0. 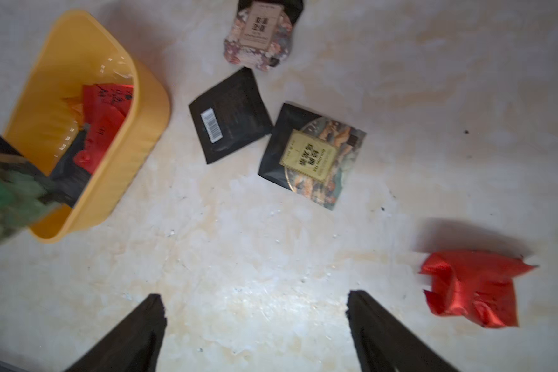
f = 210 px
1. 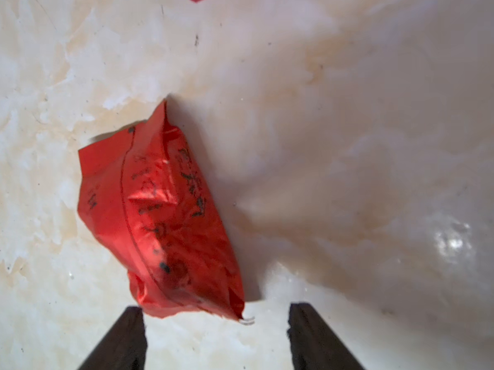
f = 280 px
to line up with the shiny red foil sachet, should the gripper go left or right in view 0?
right
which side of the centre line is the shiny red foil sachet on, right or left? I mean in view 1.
left
